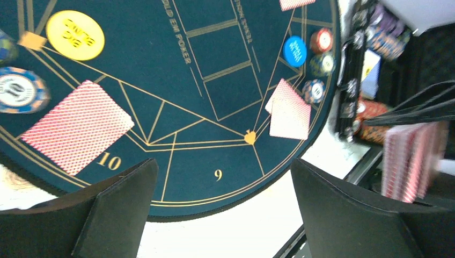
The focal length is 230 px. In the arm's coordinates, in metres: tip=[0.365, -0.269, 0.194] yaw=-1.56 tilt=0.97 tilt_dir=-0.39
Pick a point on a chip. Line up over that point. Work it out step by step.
Chip: pixel (16, 91)
Where the gripper would land: (161, 144)
Offset right in the picture ~ -0.135 m
Offset up in the picture ~ 0.053 m
Picture right, in the arm's axes = (cos(yaw), sin(yaw)) = (cos(-1.56), sin(-1.56)) = (0.011, -1.000)
Picture up, in the arm's axes = (-sin(yaw), cos(yaw)) = (1.000, 0.011)
Move = offset right * picture right + offset up * picture up = -0.135 * (0.011, -1.000) + 0.053 * (1.000, 0.011) = (0.052, 0.136) m
Goal = tip + move = (0.365, -0.269) + (0.052, 0.136) = (0.417, -0.133) m
Length of the move = sqrt(0.052**2 + 0.136**2) = 0.146 m
Already lined up (within 0.02 m)? 0.146 >= 0.02, so no
